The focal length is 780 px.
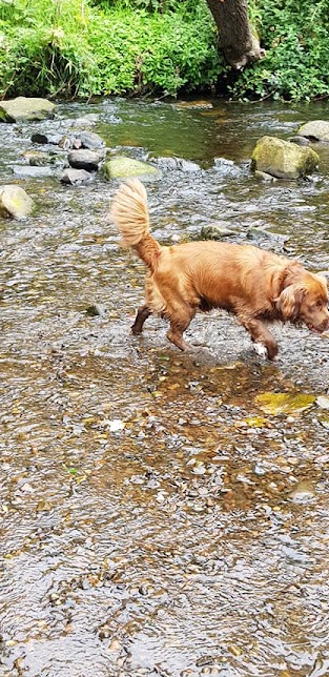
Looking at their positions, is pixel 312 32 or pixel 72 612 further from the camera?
pixel 312 32

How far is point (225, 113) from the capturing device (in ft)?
47.3

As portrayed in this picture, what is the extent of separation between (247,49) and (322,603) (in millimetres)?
13948

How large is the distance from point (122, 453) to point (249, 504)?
0.81 meters

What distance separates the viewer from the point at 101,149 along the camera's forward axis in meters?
11.0

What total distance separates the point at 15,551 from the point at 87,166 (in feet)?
24.5

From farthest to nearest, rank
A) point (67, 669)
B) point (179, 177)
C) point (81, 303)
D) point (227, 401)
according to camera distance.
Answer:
1. point (179, 177)
2. point (81, 303)
3. point (227, 401)
4. point (67, 669)

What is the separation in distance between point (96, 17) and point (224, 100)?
2.98 meters

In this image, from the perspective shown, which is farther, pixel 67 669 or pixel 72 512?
pixel 72 512

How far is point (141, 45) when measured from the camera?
49.2 feet

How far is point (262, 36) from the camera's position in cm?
1621

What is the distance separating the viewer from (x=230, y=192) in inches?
372

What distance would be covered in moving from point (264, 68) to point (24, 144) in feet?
20.8

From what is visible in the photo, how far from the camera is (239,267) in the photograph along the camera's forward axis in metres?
5.36

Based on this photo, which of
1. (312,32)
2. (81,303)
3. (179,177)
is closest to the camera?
(81,303)

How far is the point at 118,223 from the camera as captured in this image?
535cm

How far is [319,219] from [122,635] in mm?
6228

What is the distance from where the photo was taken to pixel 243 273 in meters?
5.34

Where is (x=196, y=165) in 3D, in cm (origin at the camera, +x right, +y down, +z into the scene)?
(43, -235, 1060)

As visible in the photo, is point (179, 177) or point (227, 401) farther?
point (179, 177)

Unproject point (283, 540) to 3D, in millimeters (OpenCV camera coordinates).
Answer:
(550, 937, 3592)

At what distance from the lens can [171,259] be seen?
5.47 meters

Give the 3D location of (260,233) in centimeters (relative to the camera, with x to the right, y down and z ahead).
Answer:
(96, -105, 782)
